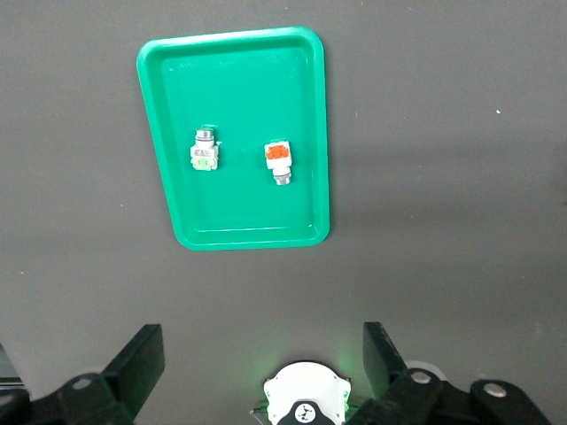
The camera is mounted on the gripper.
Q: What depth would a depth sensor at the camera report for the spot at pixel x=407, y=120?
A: 20.4 inches
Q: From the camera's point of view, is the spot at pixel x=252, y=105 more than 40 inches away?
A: No
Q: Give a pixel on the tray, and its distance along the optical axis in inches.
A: x=240, y=80, 20.0 inches
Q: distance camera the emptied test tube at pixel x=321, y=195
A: No emptied test tube visible
